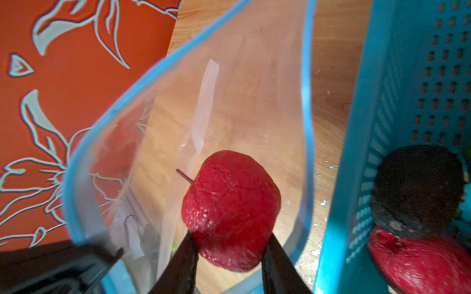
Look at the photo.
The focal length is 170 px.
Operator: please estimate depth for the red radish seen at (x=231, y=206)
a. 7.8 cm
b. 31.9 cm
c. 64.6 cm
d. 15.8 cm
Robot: a
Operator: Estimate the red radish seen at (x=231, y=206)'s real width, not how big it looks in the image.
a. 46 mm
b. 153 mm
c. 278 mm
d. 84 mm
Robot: a
